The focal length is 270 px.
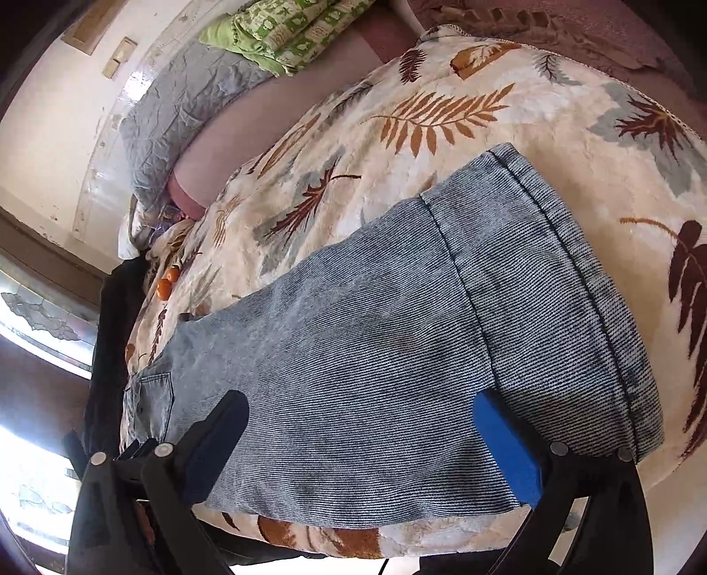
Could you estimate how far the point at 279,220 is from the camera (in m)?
0.302

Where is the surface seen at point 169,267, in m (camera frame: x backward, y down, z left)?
(-0.615, -0.124, 0.522)

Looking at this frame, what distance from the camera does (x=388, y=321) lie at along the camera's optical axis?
0.139m

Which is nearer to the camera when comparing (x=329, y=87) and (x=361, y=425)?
(x=361, y=425)

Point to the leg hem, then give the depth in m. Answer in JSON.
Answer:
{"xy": [574, 283], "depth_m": 0.081}

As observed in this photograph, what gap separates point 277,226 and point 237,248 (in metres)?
0.062

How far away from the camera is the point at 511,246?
106mm

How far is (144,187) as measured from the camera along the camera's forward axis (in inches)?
22.42

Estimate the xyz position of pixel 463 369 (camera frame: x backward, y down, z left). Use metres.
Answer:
(-0.107, 0.024, -0.044)

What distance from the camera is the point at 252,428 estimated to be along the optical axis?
0.542ft

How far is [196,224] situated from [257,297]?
59.6cm

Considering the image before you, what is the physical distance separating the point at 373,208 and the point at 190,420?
26.7 centimetres

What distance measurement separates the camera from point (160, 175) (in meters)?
0.569

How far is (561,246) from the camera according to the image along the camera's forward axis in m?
0.089

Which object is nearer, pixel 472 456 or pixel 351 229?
pixel 472 456

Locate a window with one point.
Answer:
(39,319)

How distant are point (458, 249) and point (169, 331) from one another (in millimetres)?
497

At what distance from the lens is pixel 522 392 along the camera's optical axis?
8.7 cm

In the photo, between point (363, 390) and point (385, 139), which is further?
point (385, 139)
